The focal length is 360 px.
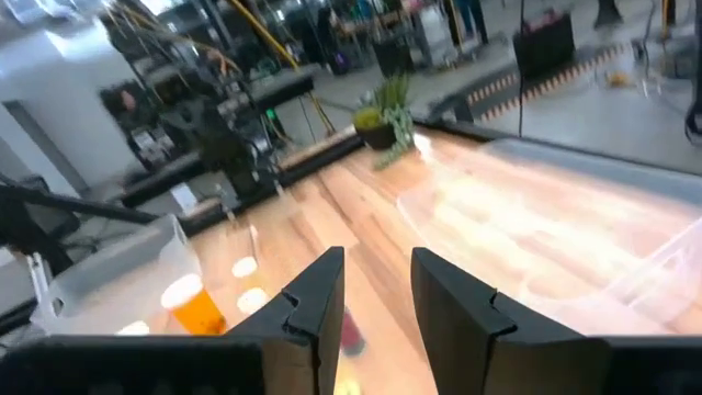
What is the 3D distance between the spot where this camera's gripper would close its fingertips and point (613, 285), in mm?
260

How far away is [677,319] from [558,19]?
130.66 inches

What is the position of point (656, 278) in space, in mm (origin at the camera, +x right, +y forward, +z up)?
(232, 267, -58)

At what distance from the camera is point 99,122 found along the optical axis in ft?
14.222

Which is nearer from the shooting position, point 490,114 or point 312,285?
point 312,285

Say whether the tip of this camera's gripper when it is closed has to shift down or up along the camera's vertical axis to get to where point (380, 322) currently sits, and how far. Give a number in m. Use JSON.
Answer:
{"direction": "down", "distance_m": 0.095}

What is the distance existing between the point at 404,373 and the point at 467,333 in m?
0.239

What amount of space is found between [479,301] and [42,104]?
555.2cm

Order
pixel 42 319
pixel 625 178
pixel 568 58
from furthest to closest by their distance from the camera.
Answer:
pixel 568 58 > pixel 42 319 > pixel 625 178

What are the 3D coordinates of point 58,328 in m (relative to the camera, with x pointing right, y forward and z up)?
(-0.369, 0.449, -0.163)

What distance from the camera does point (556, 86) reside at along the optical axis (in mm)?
2707

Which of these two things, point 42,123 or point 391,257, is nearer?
point 391,257

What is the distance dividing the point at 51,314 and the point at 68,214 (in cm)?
22.5

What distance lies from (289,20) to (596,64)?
11.452 feet

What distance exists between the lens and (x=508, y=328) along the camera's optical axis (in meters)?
0.060

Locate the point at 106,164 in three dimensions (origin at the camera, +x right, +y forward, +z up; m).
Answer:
(-3.095, 4.522, 0.467)

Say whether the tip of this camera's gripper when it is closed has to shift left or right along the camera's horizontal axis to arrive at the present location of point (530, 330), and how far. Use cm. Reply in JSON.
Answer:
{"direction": "right", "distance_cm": 2.0}

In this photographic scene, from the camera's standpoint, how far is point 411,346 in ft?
0.977

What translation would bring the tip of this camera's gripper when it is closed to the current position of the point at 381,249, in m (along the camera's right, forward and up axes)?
(0.028, 0.318, -0.040)

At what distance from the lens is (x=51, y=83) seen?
4090mm

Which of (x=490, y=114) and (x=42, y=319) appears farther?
(x=490, y=114)

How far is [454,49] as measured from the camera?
4.346 metres

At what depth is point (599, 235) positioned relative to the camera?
1.054 feet

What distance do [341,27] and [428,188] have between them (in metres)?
4.816

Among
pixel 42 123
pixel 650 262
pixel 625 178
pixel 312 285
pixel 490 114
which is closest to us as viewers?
pixel 312 285

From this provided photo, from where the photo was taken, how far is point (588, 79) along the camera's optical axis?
260.4 cm

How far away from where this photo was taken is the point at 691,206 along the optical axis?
311 mm
